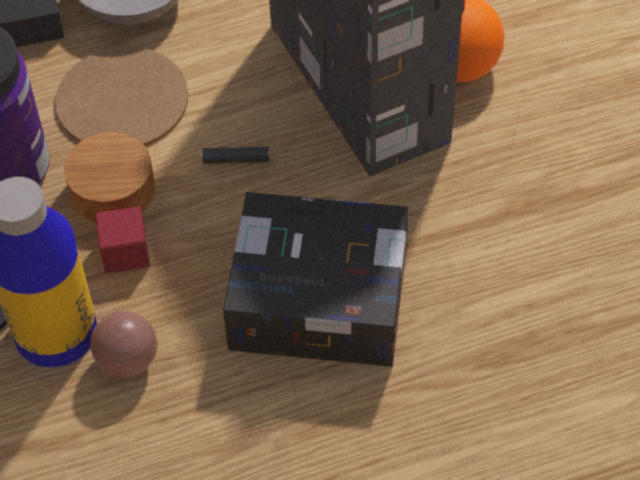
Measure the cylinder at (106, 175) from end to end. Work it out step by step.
Actual size ≈ 5.5 cm
Edge pixels: (67, 185), (151, 165)
Apparent size = √((151 - 67)² + (185 - 165)²) = 86 px
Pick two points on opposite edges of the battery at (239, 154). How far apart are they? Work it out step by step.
Actual size ≈ 4.5 cm
Edge pixels: (201, 156), (269, 154)
Apparent size = √((269 - 201)² + (156 - 154)²) = 68 px
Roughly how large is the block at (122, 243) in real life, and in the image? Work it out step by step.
Actual size ≈ 3.8 cm
Edge pixels: (117, 210), (127, 270)
Apparent size = √((127 - 117)² + (270 - 210)²) = 61 px
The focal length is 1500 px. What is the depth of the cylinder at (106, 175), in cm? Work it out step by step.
Depth = focal length × actual size / apparent size = 1500 × 5.5 / 86 = 95.9 cm
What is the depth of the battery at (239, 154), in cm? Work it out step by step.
Depth = focal length × actual size / apparent size = 1500 × 4.5 / 68 = 99.3 cm
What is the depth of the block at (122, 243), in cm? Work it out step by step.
Depth = focal length × actual size / apparent size = 1500 × 3.8 / 61 = 93.4 cm
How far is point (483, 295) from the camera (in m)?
0.933
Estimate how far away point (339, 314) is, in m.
0.873
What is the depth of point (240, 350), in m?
0.911
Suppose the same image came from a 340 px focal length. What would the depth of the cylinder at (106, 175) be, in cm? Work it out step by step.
Depth = focal length × actual size / apparent size = 340 × 5.5 / 86 = 21.7 cm
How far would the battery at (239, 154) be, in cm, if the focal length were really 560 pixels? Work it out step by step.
Depth = focal length × actual size / apparent size = 560 × 4.5 / 68 = 37.1 cm
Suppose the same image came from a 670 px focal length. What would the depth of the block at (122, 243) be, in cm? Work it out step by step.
Depth = focal length × actual size / apparent size = 670 × 3.8 / 61 = 41.7 cm
